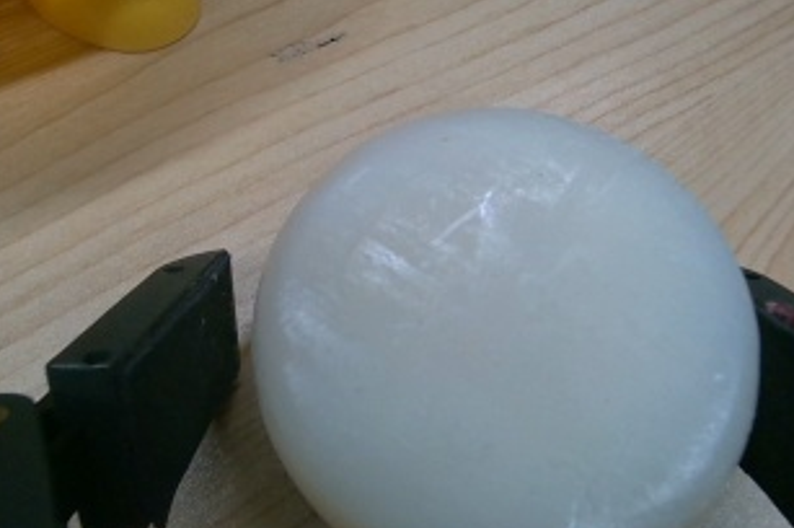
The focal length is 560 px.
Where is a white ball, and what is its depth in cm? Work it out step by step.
Location: (503, 332)
Endpoints: (252, 336), (759, 336)
Size in the image = 759 - 252 = 507 px
True size: about 6.0 cm
Distance = focal length * true size / size in the image = 560 * 6.0 / 507 = 6.6 cm
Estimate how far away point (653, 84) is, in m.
0.13
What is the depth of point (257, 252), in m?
0.11
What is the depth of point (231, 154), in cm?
12.1
